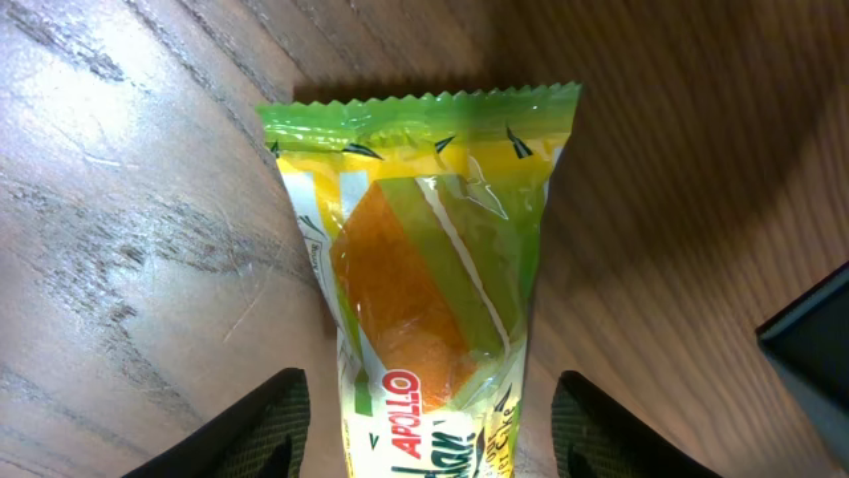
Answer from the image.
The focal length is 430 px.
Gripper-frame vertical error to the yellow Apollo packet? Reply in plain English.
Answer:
Jog 4.9 centimetres up.
